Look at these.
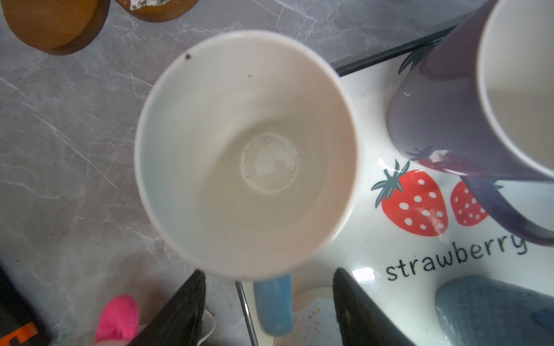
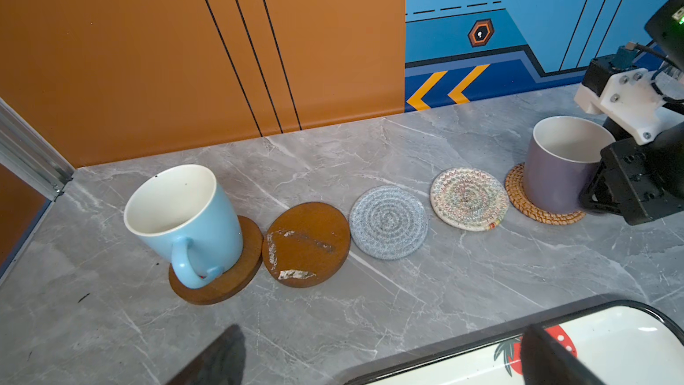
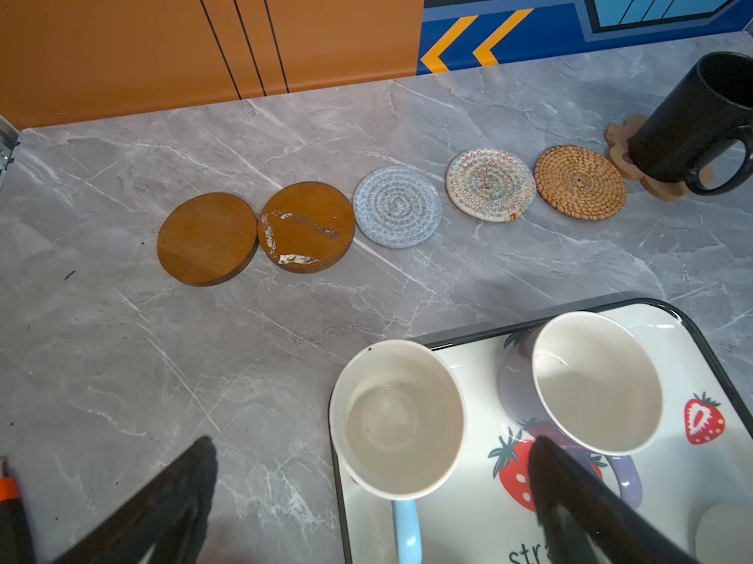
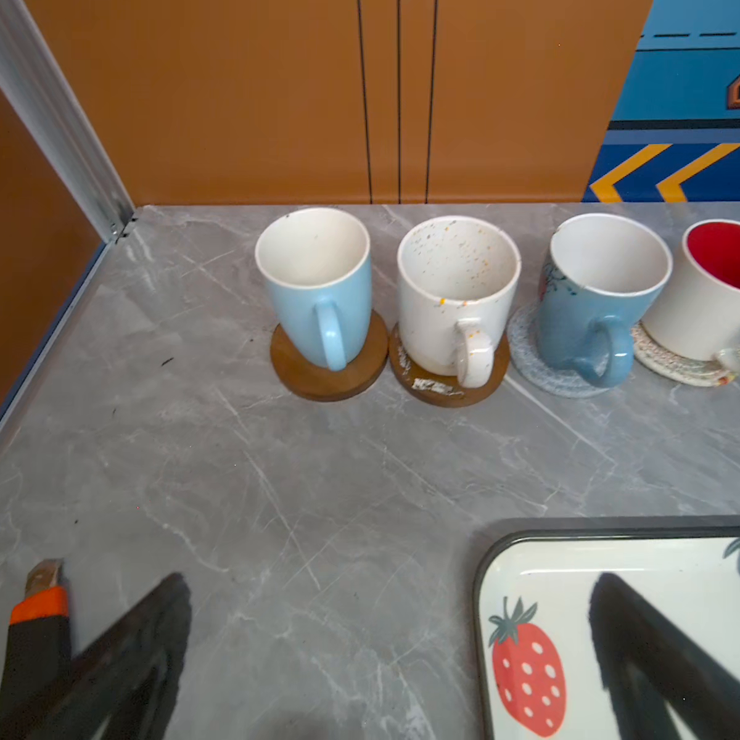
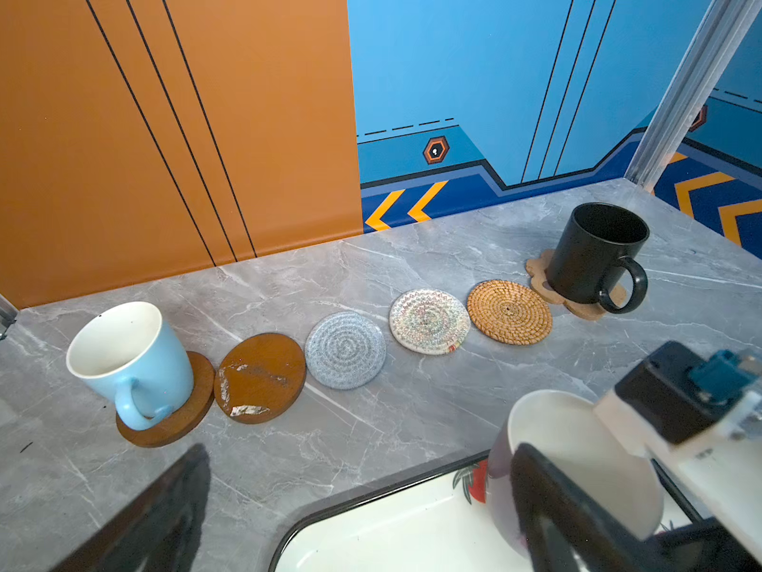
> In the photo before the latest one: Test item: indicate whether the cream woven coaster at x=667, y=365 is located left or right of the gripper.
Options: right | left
right
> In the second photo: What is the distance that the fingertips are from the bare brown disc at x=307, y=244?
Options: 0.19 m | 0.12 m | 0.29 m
0.29 m
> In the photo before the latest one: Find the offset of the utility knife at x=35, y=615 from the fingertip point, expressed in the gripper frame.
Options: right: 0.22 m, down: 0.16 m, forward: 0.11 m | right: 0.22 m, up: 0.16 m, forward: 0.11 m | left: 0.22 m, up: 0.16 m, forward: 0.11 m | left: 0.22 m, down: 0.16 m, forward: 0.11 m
left: 0.22 m, down: 0.16 m, forward: 0.11 m
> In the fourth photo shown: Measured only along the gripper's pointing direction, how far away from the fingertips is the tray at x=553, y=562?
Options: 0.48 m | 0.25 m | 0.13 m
0.13 m
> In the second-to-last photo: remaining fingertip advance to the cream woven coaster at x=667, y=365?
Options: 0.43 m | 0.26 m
0.26 m
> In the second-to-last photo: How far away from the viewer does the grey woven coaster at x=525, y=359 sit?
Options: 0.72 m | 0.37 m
0.37 m
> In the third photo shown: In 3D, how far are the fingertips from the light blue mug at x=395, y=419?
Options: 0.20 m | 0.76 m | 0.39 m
0.20 m
